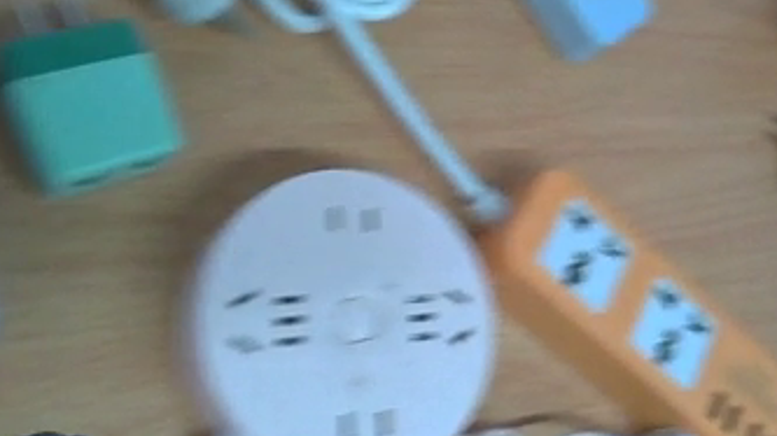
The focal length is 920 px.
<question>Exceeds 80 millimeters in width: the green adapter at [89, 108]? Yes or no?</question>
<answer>no</answer>
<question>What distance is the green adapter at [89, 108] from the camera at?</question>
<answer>The green adapter at [89, 108] sits about 26.7 centimeters away.</answer>
